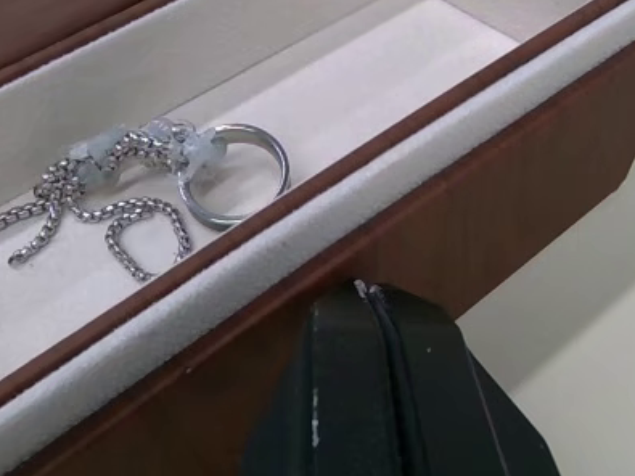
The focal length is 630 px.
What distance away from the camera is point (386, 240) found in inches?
4.25

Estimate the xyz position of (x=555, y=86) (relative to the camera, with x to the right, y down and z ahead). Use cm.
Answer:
(4.6, -2.9, 12.1)

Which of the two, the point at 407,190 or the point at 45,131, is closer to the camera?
the point at 407,190

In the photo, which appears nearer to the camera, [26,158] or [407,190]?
[407,190]

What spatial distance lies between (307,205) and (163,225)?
45 millimetres

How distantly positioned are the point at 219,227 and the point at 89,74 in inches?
1.79

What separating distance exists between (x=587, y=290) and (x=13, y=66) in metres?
0.140

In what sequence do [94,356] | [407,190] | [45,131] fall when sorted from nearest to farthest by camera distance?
[94,356], [407,190], [45,131]

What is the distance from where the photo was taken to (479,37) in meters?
0.159

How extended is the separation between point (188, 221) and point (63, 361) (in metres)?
0.051

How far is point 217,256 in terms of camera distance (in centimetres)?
9.6

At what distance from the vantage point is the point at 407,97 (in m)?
0.149

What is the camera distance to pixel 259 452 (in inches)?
2.58

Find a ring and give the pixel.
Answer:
[235, 164]

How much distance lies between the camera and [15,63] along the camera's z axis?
0.430ft

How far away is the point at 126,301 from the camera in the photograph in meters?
0.092

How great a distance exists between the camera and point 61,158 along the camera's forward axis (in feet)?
0.469

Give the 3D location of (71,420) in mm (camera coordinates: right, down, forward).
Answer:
(-35, 26, 89)
